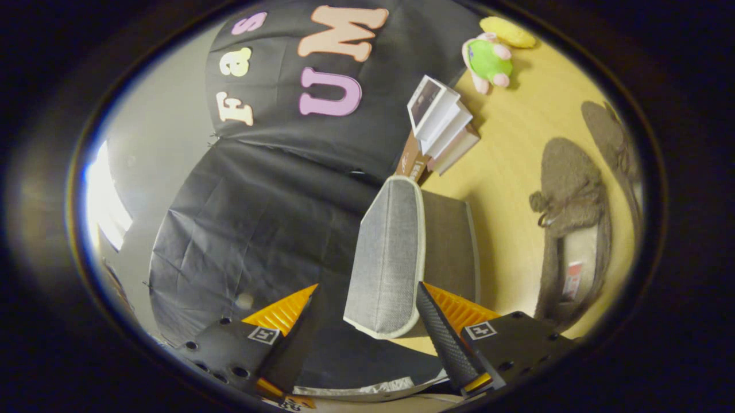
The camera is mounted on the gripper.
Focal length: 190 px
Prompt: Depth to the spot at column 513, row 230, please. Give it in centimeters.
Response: 23.1 centimeters

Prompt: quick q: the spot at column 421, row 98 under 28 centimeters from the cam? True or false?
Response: false

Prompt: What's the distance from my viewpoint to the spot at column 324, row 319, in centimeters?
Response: 69.6 centimeters

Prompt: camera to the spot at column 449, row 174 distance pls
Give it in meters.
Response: 0.436 meters

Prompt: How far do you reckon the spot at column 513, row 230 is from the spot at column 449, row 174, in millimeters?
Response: 252 millimeters

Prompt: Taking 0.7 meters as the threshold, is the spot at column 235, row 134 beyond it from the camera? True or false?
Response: true

